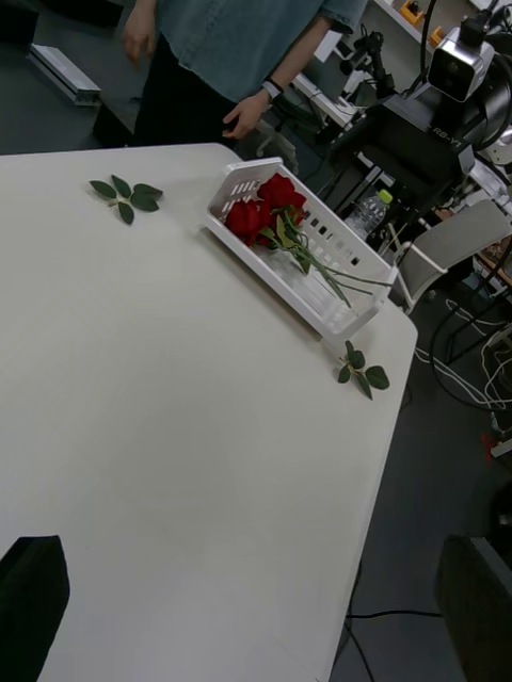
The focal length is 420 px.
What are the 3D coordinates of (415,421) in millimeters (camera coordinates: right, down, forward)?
(877, 435, 2263)

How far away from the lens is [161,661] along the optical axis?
1.092 feet

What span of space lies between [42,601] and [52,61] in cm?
294.6

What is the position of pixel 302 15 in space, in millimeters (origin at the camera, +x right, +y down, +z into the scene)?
(132, -888, 1123)

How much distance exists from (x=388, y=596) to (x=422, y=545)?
339mm

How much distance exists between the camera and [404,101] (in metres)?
0.404

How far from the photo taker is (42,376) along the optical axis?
16.72 inches

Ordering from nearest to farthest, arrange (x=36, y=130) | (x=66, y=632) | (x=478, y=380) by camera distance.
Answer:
(x=66, y=632)
(x=36, y=130)
(x=478, y=380)

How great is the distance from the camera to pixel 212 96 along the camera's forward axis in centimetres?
124.4

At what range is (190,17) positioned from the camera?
3.662ft

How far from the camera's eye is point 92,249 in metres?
0.581

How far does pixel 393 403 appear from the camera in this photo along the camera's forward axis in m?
0.789

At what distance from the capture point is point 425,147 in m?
0.395

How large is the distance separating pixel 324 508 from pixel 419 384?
223.3cm

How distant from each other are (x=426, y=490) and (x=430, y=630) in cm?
59.7

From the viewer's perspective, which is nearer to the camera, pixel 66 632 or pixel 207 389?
pixel 66 632

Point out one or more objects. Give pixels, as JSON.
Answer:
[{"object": "white slotted plastic tray", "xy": [320, 305]}]

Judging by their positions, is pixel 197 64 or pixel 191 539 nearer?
pixel 191 539
